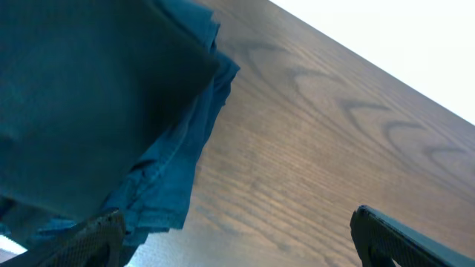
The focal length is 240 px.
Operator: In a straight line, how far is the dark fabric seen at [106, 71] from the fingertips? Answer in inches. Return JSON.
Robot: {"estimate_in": 5.9}
